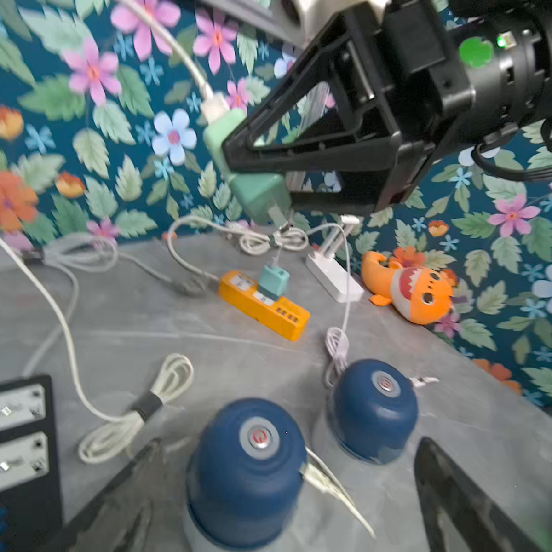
If the mint green plastic plug adapter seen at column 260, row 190 should be pushed away from the black power strip, do the fingers go on its left or right side in the camera image?
Left
If a perception system reported the black power strip's side relative to the gripper in the camera view without error, which side would it report, right or left?
Left
Which of the mint green plastic plug adapter or the black power strip leaves more empty space between itself and the bottom of the image?
The mint green plastic plug adapter
